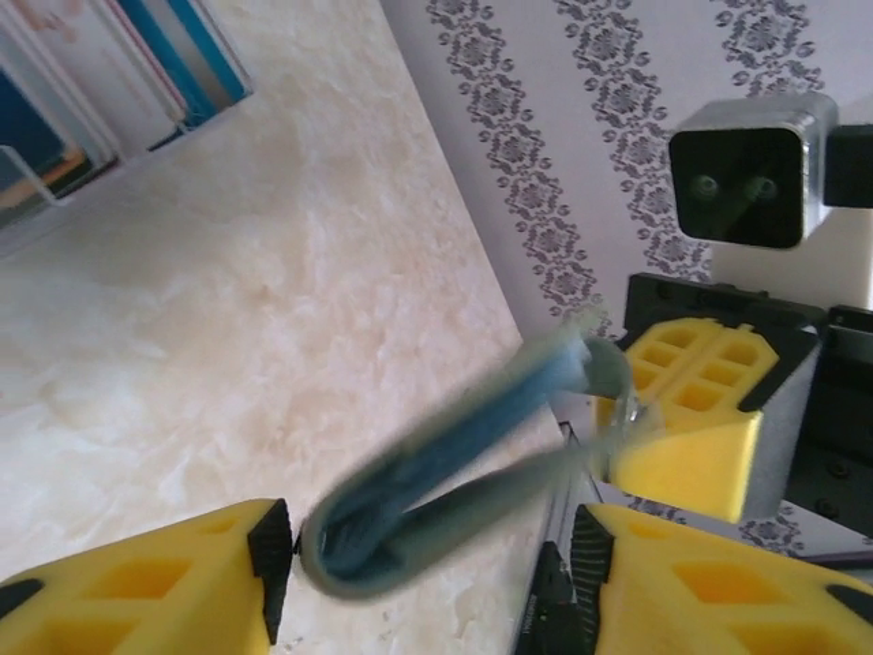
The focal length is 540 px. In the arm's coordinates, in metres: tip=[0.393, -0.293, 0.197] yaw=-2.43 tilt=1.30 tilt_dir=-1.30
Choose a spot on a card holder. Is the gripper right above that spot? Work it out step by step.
Card holder: at (409, 498)
Going straight down, the gripper lands at: (409, 531)
Error right in the picture ≈ -0.002 m
Error up in the picture ≈ 0.006 m
Picture right, in the arm's axes = (cos(yaw), sin(yaw)) = (cos(-2.43), sin(-2.43)) = (-0.757, -0.653)
Picture up, in the arm's axes = (-sin(yaw), cos(yaw)) = (0.653, -0.757)
Move = error right × picture right + error up × picture up = -0.002 × (-0.757, -0.653) + 0.006 × (0.653, -0.757) = (0.005, -0.003) m
Target = tip + move = (0.393, -0.293) + (0.005, -0.003) = (0.398, -0.296) m
Distance to move = √(0.005² + (-0.003)²) = 0.006 m
Lined up (within 0.02 m)? 0.006 < 0.02, so yes
